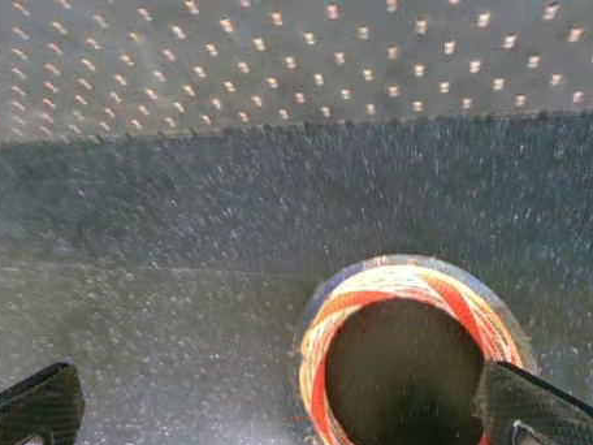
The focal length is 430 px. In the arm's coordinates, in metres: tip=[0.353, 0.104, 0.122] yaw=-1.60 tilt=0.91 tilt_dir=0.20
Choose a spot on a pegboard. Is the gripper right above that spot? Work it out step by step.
Pegboard: at (57, 69)
Going straight down, the gripper lands at: (348, 391)
Error right in the image ≈ -0.159 m
Error up in the image ≈ 0.176 m
Image right, in the arm's axes = (cos(yaw), sin(yaw)) = (cos(-1.60), sin(-1.60)) = (-0.029, -1.000)
Image up, in the arm's axes = (-sin(yaw), cos(yaw)) = (1.000, -0.029)
Move = error right * image right + error up * image up = -0.159 * (-0.029, -1.000) + 0.176 * (1.000, -0.029) = (0.181, 0.154) m
Target = tip + move = (0.353, 0.104) + (0.181, 0.154) = (0.534, 0.258) m
Distance to move = sqrt(0.181^2 + 0.154^2) = 0.238 m
Lined up (within 0.02 m)? 0.238 >= 0.02, so no
